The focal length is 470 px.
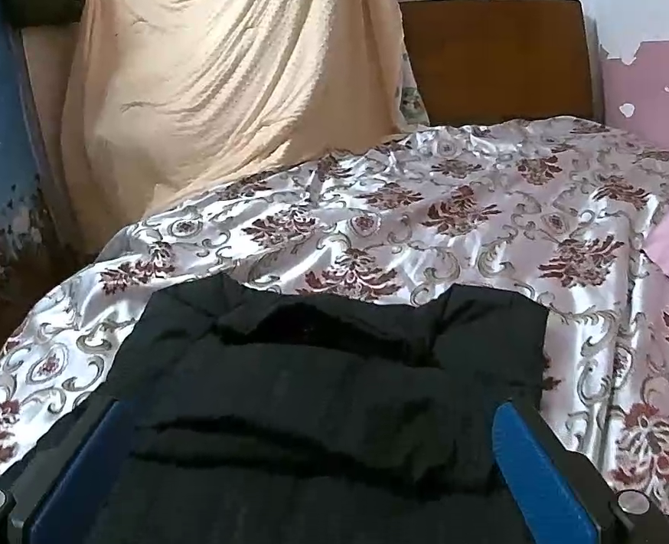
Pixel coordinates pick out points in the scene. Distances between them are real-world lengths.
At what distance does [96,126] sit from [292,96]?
63.9 cm

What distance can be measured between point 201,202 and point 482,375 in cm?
80.6

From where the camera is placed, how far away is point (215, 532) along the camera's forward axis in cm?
34.3

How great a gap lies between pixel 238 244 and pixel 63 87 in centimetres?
106.9

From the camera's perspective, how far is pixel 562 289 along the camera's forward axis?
642mm

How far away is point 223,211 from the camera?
3.295ft

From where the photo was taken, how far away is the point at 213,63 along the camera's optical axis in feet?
4.509

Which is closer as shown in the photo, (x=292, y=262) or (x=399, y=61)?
(x=292, y=262)

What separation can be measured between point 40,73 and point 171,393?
1416 mm

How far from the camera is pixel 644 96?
121.9 cm

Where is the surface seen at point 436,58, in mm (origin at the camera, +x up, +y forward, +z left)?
(787, 1599, -387)

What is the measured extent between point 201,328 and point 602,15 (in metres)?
1.787

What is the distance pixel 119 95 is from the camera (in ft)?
4.380

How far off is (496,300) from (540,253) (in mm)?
273

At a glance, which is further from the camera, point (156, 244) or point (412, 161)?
point (412, 161)

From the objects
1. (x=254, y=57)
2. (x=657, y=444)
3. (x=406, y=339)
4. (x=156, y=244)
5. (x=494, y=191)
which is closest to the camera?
(x=657, y=444)

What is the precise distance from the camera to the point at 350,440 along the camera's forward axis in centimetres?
37.9

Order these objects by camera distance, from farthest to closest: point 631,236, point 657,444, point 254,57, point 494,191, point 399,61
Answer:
point 399,61 > point 254,57 > point 494,191 > point 631,236 > point 657,444

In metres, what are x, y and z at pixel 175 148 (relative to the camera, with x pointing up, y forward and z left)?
(0.371, 1.323, 0.472)

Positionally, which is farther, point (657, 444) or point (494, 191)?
point (494, 191)

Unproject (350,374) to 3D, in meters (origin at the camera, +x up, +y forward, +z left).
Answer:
(-0.096, 0.439, -0.016)

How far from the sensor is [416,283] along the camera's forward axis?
2.374 ft

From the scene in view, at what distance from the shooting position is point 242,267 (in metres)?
0.782
